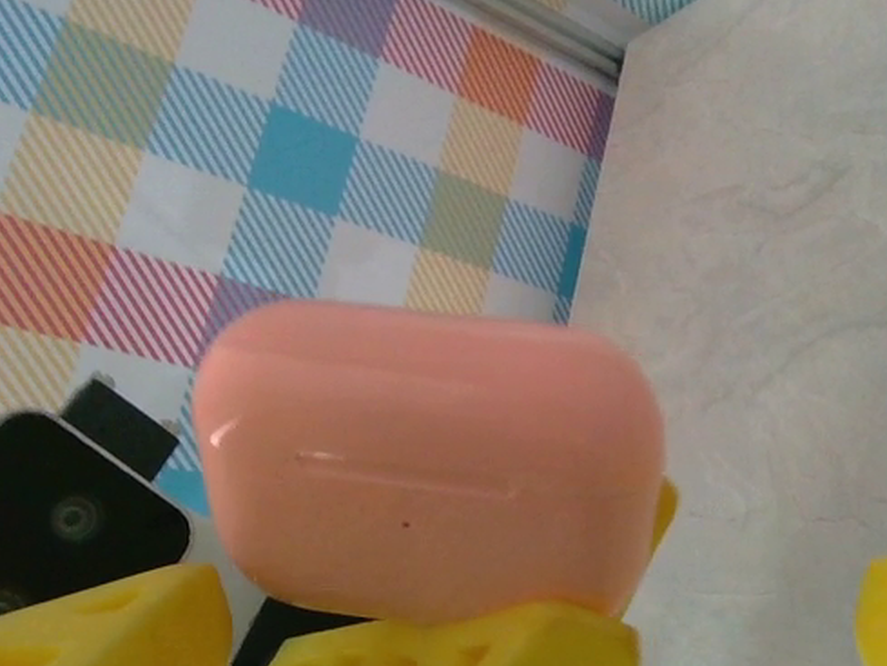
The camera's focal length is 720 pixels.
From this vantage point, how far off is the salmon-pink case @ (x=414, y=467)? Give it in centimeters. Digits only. 7.6
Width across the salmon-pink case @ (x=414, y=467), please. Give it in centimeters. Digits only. 5.2
